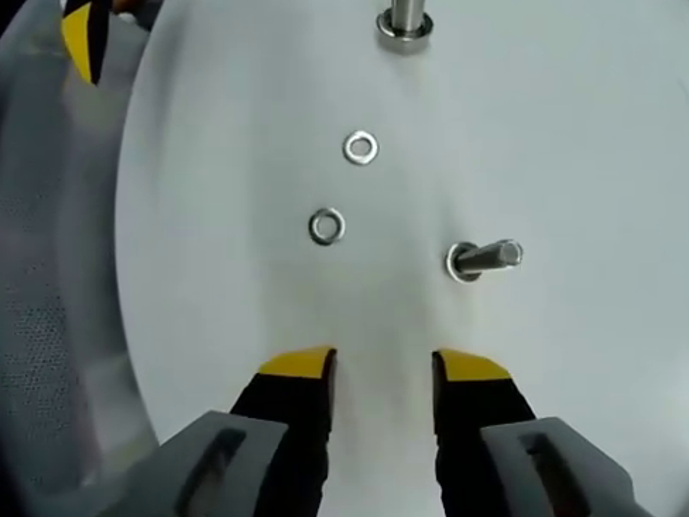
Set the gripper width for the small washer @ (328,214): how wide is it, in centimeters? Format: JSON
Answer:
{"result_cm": 1.8}
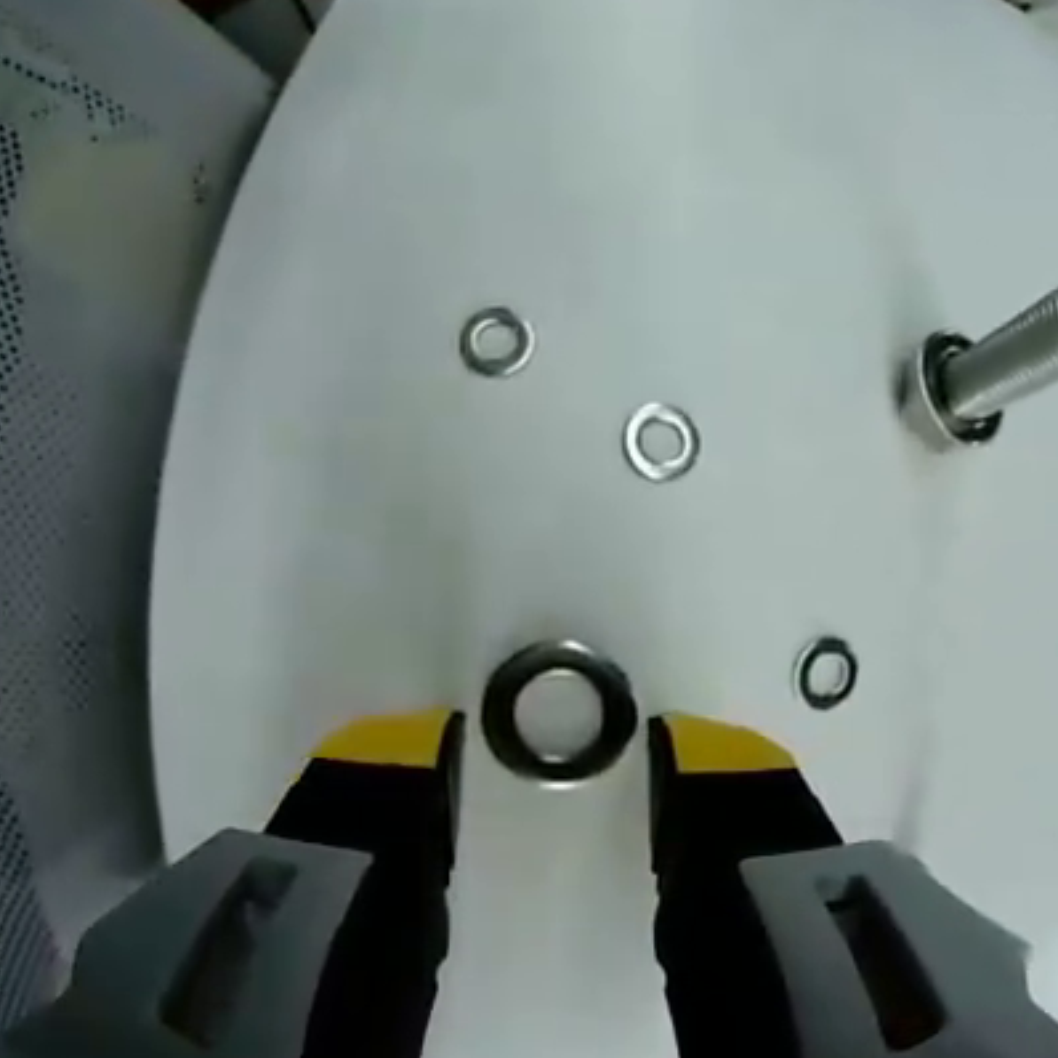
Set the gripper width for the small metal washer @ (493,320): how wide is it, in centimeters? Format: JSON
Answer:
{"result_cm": 1.9}
